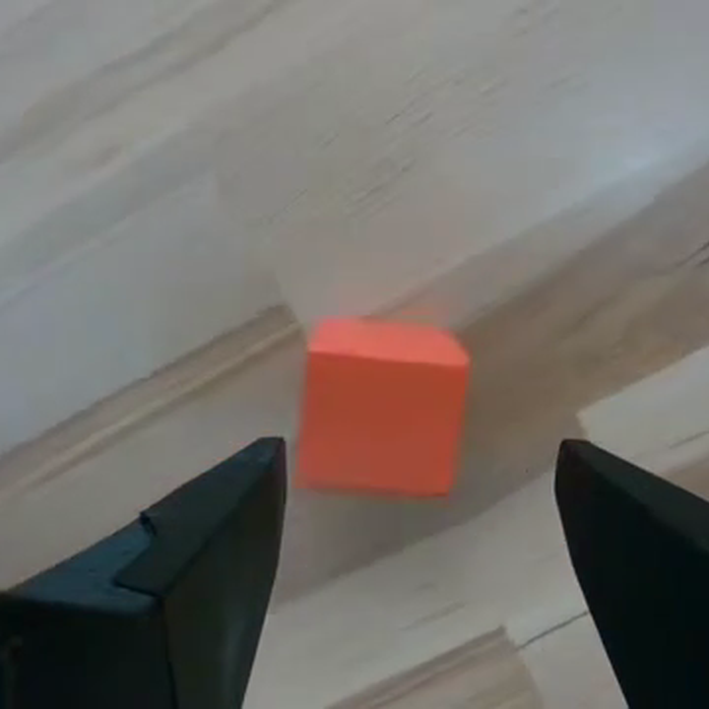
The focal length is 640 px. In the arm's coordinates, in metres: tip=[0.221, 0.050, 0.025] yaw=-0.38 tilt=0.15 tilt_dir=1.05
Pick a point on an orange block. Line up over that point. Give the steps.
Orange block: at (381, 410)
Going straight down, the gripper lands at: (428, 453)
Offset right in the picture: about -0.009 m
Offset up in the picture: about 0.008 m
Picture right, in the arm's axes = (cos(yaw), sin(yaw)) = (cos(-0.38), sin(-0.38)) = (0.929, -0.371)
Picture up, in the arm's axes = (-sin(yaw), cos(yaw)) = (0.371, 0.929)
Move = offset right * picture right + offset up * picture up = -0.009 * (0.929, -0.371) + 0.008 * (0.371, 0.929) = (-0.005, 0.011) m
Goal = tip + move = (0.221, 0.050) + (-0.005, 0.011) = (0.216, 0.061) m
Length of the move = sqrt((-0.005)^2 + 0.011^2) = 0.012 m
Already lined up (within 0.02 m)? 0.012 < 0.02, so yes
